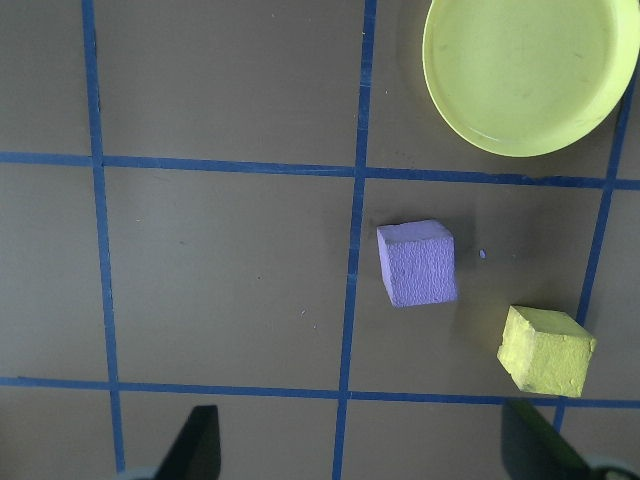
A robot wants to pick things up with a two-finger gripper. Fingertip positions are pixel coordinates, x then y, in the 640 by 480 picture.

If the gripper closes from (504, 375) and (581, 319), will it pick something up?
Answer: Yes

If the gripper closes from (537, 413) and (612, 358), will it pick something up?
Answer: No

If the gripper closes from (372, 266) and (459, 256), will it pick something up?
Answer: Yes

